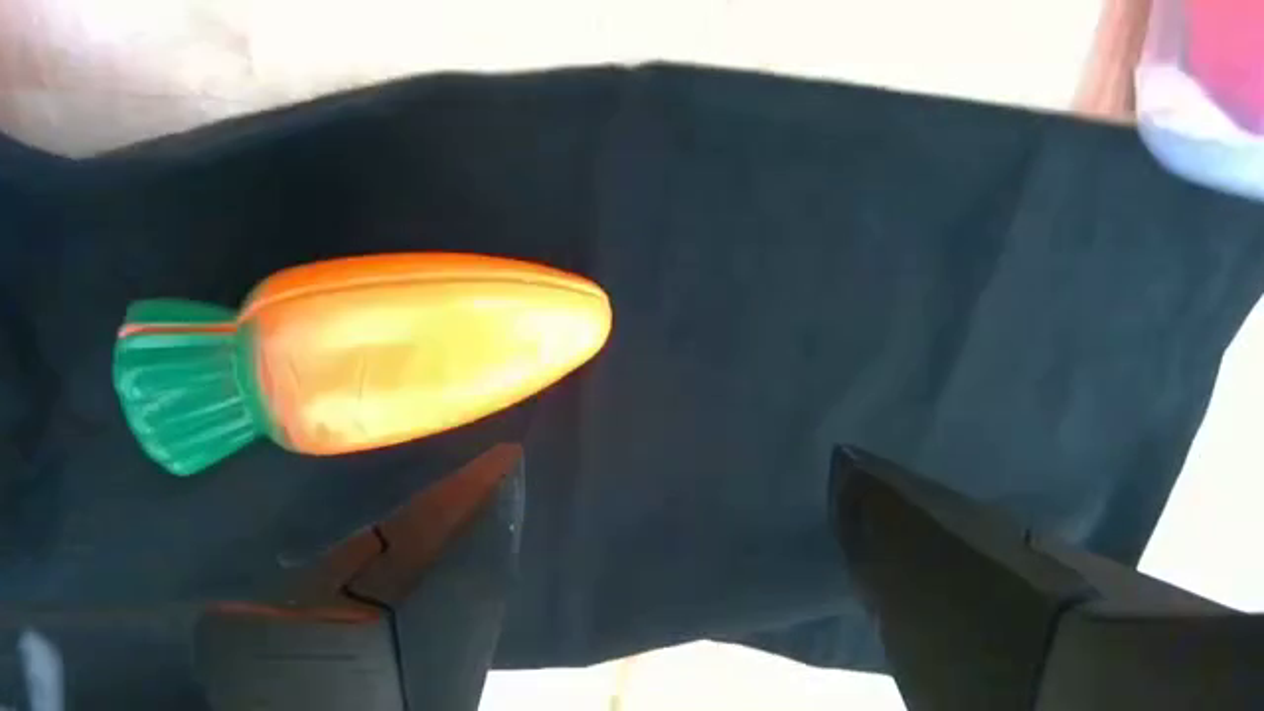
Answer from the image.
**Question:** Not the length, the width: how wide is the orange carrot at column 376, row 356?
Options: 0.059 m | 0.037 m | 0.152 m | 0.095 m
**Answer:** 0.037 m

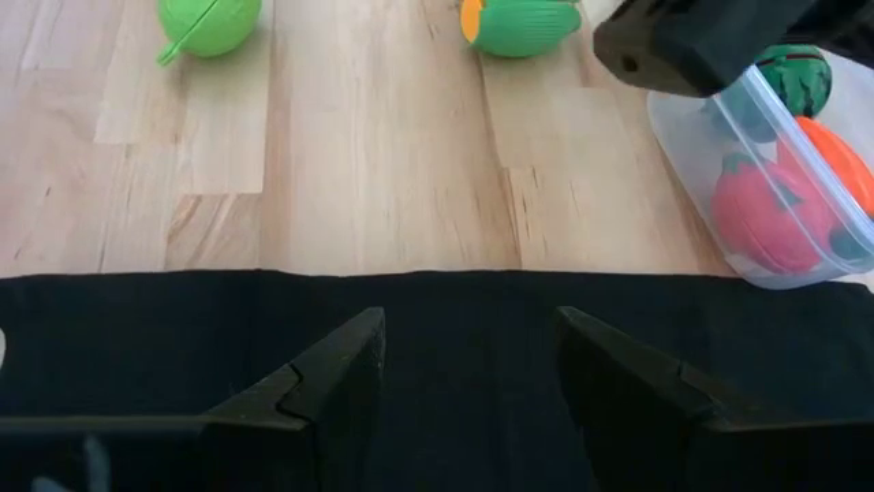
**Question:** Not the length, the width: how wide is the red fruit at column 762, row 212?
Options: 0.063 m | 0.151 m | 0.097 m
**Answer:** 0.063 m

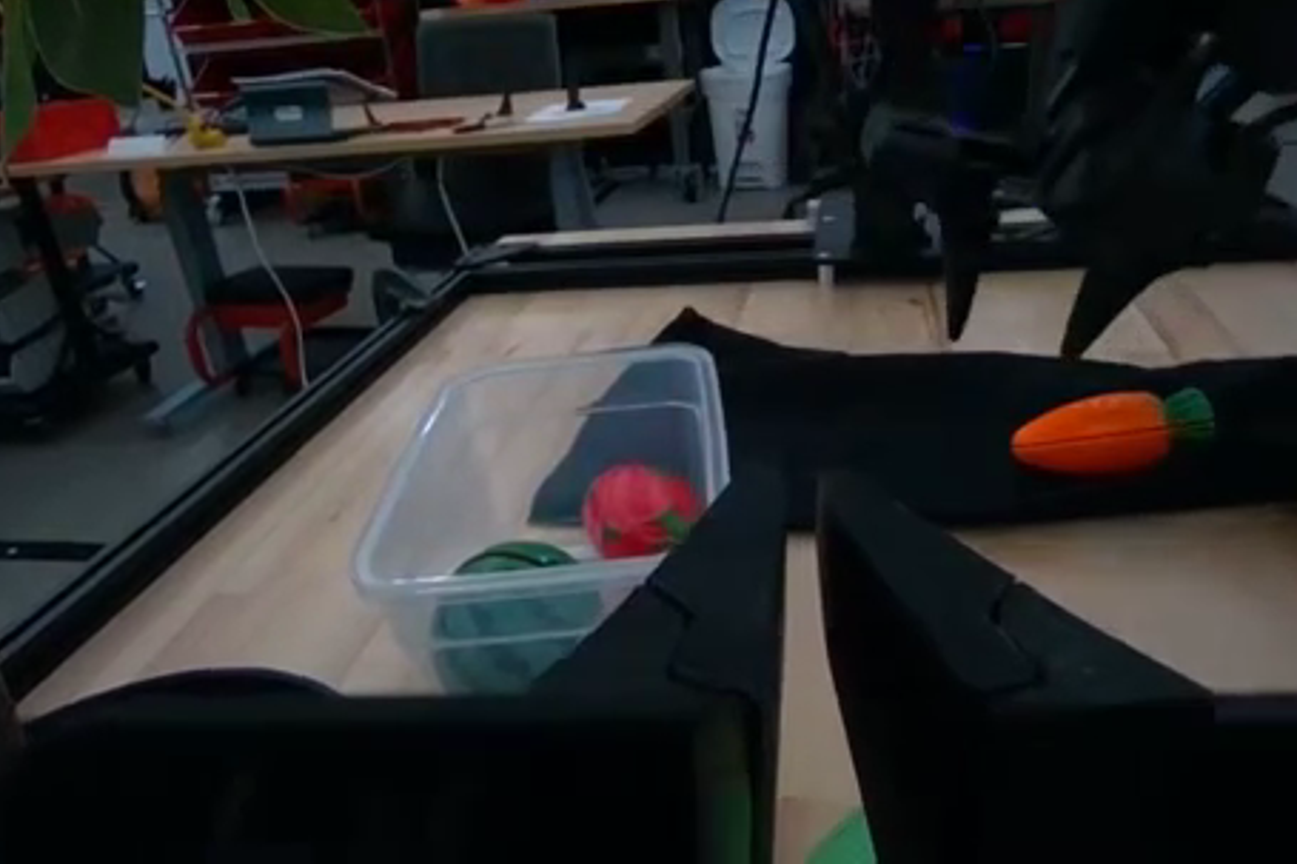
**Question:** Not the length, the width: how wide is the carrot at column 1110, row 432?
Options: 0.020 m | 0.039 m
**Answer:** 0.039 m

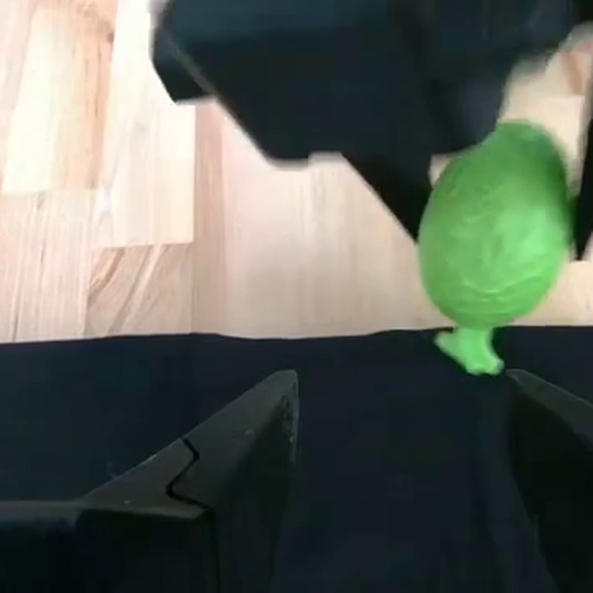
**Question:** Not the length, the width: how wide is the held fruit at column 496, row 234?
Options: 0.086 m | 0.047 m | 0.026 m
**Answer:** 0.047 m

